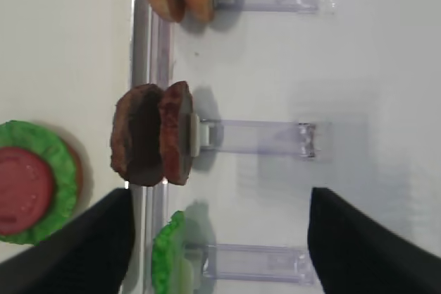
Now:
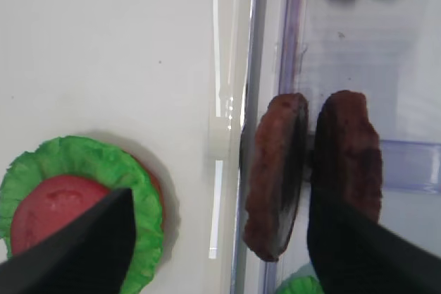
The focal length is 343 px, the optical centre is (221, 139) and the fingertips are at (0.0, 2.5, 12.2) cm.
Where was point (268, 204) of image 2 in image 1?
[120, 139]
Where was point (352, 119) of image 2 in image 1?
[168, 92]
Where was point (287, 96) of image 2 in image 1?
[140, 84]
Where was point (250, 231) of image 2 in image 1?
[113, 159]
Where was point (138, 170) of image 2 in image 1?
[59, 143]
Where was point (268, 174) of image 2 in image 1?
[119, 121]
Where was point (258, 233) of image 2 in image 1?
[116, 159]
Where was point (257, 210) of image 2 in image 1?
[114, 143]
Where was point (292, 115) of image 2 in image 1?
[140, 93]
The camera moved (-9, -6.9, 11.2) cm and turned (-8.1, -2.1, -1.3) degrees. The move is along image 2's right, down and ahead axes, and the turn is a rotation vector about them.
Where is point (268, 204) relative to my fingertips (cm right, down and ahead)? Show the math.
In image 1: (120, 139)
Lens distortion: small
Corrected for the turn = (120, 139) rotated by (8.1, 2.1, 1.3) degrees = (133, 88)
Disparity in x = 133 - 268 = -135 px
Pixels from centre = 133 - 221 = -88 px
Depth = (focal length · move right - pixels from centre · move ahead) / disparity = (343 · (-9) - (-88) · 11.2) / (-135) = (-3087 - (-985.6)) / (-135) = -2101.4 / (-135) = 15.6 cm
Right of the camera = (x - centre x) · depth / focal length = (268 - 221) · 15.6 / 343 = 2.1 cm
Down from the camera = (y - centre y) · depth / focal length = (204 - 139) · 15.6 / 343 = 3.0 cm
Offset = (right, down, depth) - fingertips = (2.1, 3.0, 15.6) - (0.0, 2.5, 12.2) = (2.1, 0.5, 3.4) cm
Would closing now pinch that exact spot? no
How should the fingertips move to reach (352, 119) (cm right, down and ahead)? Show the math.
In image 1: (168, 92)
Lens distortion: small
Corrected for the turn = (168, 92) rotated by (8.1, 2.1, 1.3) degrees = (181, 41)
Disparity in x = 181 - 352 = -171 px
Pixels from centre = 181 - 221 = -40 px
Depth = (focal length · move right - pixels from centre · move ahead) / disparity = (343 · (-9) - (-40) · 11.2) / (-171) = (-3087 - (-448)) / (-171) = -2639 / (-171) = 15.4 cm
Right of the camera = (x - centre x) · depth / focal length = (352 - 221) · 15.4 / 343 = 5.9 cm
Down from the camera = (y - centre y) · depth / focal length = (119 - 139) · 15.4 / 343 = -0.9 cm
Offset = (right, down, depth) - fingertips = (5.9, -0.9, 15.4) - (0.0, 2.5, 12.2) = (5.9, -3.4, 3.2) cm
Would closing now pinch that exact spot? no
